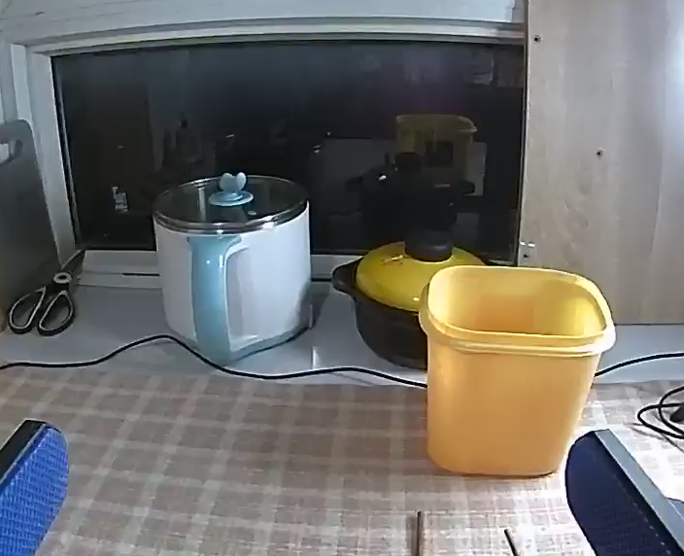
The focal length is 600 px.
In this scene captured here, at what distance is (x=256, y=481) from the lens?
17.94 inches

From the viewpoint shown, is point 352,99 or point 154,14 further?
point 352,99

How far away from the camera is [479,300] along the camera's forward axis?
498mm

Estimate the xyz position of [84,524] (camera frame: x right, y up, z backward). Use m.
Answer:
(-0.194, -0.189, -0.399)

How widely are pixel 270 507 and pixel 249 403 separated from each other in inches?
5.35

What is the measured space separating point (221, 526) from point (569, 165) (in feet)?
1.662

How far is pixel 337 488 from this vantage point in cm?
45.1

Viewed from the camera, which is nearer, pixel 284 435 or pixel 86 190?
pixel 284 435

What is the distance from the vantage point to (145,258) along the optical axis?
79.8cm

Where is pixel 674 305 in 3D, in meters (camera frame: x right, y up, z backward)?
(0.417, -0.037, -0.668)

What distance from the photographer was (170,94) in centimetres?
72.3

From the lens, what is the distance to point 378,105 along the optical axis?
2.353 feet

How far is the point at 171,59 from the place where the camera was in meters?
0.703

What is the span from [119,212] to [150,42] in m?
0.250

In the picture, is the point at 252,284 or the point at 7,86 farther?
the point at 7,86

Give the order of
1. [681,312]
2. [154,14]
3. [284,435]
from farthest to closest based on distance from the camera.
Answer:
1. [681,312]
2. [154,14]
3. [284,435]

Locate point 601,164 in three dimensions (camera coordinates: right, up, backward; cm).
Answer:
(29.3, 12.5, -62.1)

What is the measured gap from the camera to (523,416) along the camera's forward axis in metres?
0.424

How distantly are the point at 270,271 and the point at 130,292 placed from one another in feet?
0.846

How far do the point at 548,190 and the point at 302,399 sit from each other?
349 millimetres

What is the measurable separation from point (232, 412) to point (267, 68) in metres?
0.417

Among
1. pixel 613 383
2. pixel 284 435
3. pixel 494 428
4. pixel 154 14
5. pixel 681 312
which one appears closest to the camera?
pixel 494 428

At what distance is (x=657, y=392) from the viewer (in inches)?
21.64
